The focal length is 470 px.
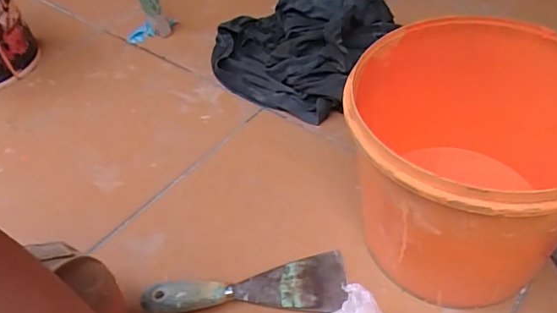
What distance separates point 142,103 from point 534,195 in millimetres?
575

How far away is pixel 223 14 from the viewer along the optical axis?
1141 mm

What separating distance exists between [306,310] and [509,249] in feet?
0.663

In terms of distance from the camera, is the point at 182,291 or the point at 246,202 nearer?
the point at 182,291

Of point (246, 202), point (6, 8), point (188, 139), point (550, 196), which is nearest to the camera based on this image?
point (550, 196)

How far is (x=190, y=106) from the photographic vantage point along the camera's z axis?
0.716 meters

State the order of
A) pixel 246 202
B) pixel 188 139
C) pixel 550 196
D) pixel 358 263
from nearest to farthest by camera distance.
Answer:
pixel 550 196, pixel 358 263, pixel 246 202, pixel 188 139

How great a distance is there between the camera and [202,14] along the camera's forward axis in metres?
1.166

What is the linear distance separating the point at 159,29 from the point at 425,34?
560 millimetres

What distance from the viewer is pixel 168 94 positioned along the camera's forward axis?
2.421 ft

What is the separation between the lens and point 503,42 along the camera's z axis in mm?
451

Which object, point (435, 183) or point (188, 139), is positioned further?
point (188, 139)

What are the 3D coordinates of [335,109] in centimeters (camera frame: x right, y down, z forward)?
(8.0, -6.6, 65.9)

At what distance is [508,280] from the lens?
16.12 inches

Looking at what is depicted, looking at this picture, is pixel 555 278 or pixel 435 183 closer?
pixel 435 183

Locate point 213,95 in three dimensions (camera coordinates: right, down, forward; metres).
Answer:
(-0.099, -0.094, 0.727)

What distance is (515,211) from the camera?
0.306 meters

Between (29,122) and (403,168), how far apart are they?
62.2 centimetres

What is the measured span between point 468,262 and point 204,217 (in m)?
0.307

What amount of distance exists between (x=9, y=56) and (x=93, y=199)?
1.169ft

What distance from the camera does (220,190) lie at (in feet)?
1.961

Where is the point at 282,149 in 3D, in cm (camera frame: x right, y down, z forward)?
(0.6, -1.0, 63.0)

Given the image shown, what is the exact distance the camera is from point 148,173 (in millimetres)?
629
